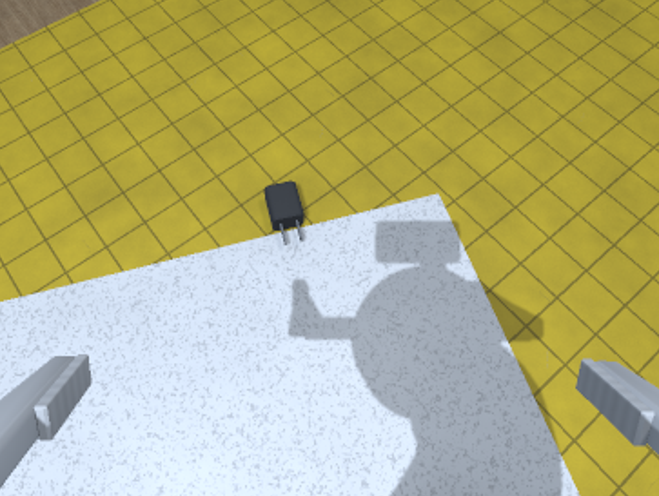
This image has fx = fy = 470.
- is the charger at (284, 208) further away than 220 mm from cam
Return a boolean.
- True
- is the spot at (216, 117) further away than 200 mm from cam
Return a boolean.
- True
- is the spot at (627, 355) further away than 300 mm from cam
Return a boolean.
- True
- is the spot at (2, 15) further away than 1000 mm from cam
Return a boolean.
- True
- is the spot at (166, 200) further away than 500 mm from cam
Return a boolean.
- False
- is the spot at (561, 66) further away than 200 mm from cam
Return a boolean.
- True
